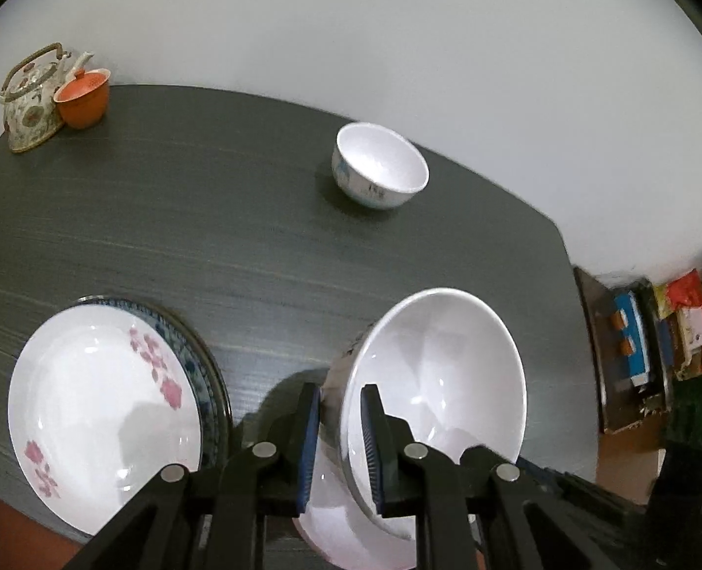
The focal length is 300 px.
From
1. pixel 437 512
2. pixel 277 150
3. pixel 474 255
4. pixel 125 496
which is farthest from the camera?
pixel 474 255

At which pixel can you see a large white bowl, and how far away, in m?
(436, 379), 0.167 m

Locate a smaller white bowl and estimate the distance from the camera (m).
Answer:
(380, 166), 0.358 m

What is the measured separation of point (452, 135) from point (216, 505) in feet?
1.727

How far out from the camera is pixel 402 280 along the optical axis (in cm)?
32.0

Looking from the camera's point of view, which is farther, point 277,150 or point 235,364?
point 277,150

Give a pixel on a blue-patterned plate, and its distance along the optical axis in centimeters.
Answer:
(198, 359), 18.9 centimeters

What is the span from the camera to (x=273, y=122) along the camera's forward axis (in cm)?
35.9

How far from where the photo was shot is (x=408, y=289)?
31.8 cm

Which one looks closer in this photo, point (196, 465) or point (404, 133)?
point (196, 465)

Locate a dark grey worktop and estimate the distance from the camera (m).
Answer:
[245,227], 0.276 m

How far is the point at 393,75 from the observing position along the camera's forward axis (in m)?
0.354

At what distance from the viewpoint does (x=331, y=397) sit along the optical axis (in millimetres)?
109

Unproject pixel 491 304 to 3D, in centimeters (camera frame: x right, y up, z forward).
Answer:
(18.2, -2.3, 36.4)

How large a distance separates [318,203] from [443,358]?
0.730ft

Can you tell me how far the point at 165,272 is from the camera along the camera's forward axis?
0.227 metres

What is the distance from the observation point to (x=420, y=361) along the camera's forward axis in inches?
6.55

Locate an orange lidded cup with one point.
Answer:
[83, 97]

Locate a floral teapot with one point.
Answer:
(30, 104)

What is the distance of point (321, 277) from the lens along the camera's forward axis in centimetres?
28.4

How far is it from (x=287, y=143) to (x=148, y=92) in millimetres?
250

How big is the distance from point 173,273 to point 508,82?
500 millimetres

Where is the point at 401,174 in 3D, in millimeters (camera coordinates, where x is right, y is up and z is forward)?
(61, 135, 349)
